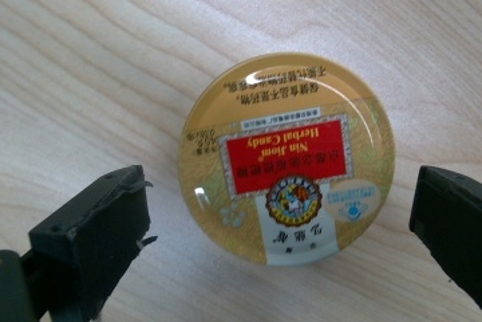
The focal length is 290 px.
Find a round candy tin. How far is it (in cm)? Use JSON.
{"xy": [288, 154], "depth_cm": 9.1}
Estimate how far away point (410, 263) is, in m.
0.128
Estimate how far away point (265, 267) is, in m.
0.125
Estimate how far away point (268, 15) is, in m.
0.104
